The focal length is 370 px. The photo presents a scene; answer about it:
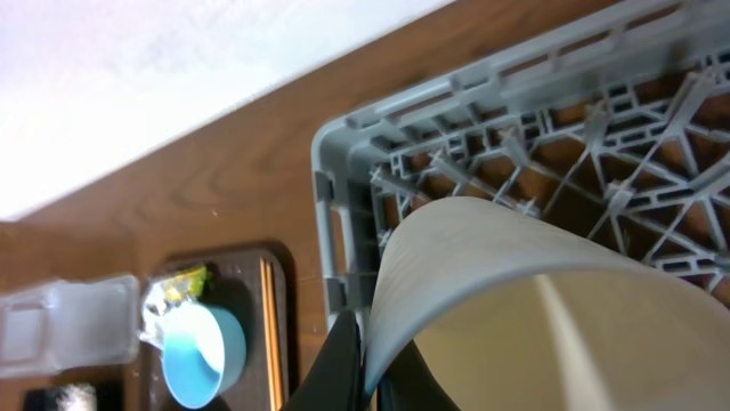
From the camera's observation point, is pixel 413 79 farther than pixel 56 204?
No

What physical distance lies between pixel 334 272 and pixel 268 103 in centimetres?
31.0

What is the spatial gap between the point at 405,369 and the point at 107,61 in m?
0.509

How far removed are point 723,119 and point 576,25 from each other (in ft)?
0.423

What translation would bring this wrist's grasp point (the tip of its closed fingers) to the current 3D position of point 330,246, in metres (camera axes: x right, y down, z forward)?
(-0.026, 0.001, 0.217)

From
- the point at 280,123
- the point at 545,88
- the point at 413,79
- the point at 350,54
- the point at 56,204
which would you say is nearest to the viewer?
the point at 545,88

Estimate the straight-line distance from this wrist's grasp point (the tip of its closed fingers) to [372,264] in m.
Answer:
0.270

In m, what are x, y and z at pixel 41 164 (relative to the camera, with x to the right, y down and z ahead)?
(-0.579, -0.070, 0.663)

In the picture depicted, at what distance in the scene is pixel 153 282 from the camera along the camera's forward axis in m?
0.591

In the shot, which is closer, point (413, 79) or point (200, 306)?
point (413, 79)

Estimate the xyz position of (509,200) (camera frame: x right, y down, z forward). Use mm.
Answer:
(127, -3, 318)

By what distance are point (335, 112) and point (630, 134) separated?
30.0 cm

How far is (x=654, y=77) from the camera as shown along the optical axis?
28.3 centimetres

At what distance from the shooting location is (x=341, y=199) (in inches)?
13.53

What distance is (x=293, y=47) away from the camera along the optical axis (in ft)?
1.440

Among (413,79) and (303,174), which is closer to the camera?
(413,79)

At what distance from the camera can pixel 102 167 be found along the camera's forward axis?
70.3 centimetres

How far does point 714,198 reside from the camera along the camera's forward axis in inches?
9.82

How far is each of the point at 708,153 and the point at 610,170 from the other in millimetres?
58

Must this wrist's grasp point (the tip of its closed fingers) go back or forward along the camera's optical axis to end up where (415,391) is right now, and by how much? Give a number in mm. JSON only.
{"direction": "back", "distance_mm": 36}

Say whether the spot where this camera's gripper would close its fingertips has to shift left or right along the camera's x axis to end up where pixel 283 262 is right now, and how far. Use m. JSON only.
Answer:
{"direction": "left", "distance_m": 0.097}

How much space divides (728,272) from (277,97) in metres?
0.488

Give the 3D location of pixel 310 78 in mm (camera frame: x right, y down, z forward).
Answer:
(-67, -165, 486)

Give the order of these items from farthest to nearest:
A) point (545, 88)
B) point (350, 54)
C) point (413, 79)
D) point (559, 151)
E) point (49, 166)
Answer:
point (49, 166)
point (350, 54)
point (413, 79)
point (559, 151)
point (545, 88)

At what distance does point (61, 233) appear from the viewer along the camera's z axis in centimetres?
79.6

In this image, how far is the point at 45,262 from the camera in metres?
0.813

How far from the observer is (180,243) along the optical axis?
1.887ft
